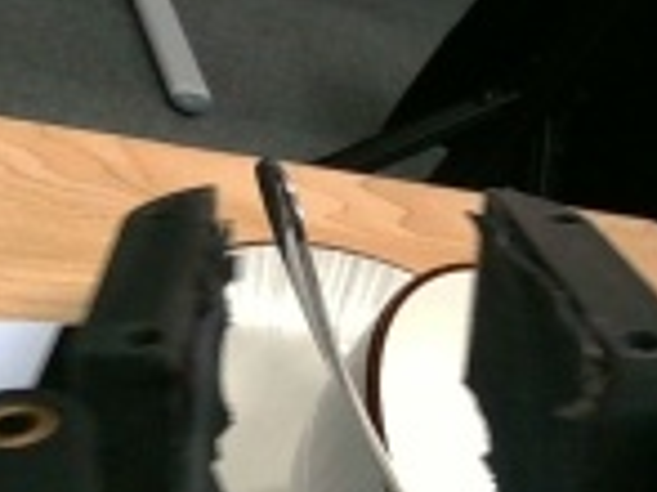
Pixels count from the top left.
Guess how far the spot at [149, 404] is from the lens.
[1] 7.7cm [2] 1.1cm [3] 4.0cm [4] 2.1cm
1
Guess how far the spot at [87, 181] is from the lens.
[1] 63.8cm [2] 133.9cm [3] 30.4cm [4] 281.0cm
3
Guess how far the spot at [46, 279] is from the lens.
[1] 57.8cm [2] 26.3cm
2
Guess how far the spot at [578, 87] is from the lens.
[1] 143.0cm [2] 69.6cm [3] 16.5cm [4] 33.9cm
1
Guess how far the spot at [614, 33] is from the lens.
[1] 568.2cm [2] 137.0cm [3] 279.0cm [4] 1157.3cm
2
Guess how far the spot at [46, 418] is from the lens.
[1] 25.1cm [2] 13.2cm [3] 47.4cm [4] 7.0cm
4
